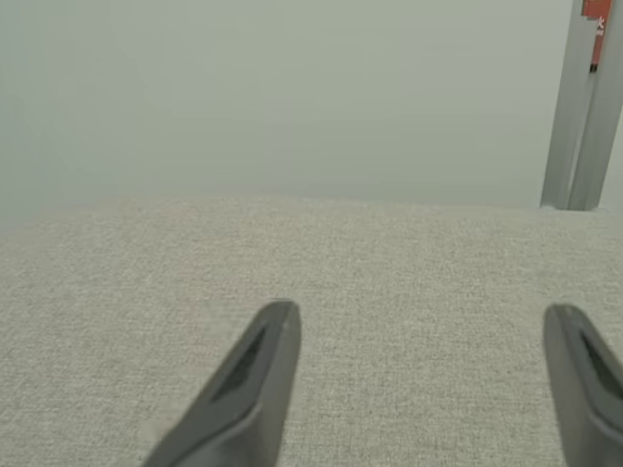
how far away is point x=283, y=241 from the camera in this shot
41.2 cm
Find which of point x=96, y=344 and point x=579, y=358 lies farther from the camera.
point x=96, y=344
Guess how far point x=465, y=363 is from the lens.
28.0 cm
